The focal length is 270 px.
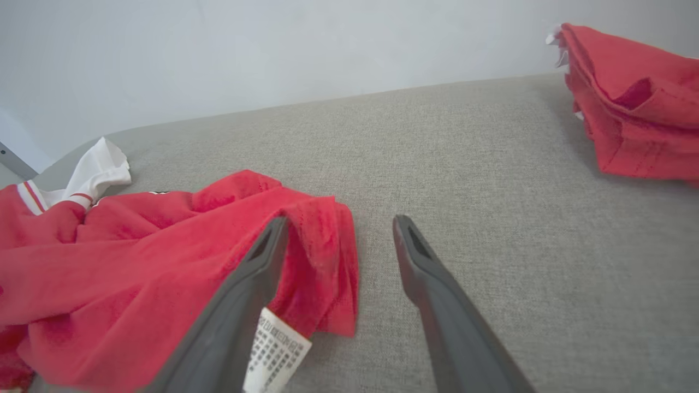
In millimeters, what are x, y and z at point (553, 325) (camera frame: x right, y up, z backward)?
(90, -49, -116)

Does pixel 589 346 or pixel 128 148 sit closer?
pixel 589 346

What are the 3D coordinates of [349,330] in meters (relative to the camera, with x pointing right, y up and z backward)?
(-0.001, -0.057, -0.133)

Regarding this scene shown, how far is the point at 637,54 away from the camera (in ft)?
0.538

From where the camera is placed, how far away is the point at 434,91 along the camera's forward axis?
31.0 centimetres

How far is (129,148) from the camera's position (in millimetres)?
380

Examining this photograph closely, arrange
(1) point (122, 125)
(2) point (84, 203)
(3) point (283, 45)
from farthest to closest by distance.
(1) point (122, 125) → (3) point (283, 45) → (2) point (84, 203)

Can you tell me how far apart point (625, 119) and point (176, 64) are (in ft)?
2.258

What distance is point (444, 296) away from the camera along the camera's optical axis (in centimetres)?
7.3

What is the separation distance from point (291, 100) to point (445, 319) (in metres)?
0.554

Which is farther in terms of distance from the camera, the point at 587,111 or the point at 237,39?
the point at 237,39

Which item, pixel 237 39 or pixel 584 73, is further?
pixel 237 39

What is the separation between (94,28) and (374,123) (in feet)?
2.174

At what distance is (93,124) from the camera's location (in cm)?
68.9

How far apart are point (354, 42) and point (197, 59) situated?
0.318 m

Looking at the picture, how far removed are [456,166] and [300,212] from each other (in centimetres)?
12.5

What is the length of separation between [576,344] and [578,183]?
0.101 meters

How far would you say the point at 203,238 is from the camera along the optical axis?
0.545 feet

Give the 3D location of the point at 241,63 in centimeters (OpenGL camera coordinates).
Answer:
(-21.0, 29.2, -50.3)

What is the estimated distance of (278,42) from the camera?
465 millimetres

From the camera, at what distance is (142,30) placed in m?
0.494

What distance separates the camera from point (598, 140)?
6.13 inches

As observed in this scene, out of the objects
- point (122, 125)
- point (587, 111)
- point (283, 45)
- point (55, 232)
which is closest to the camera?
point (587, 111)
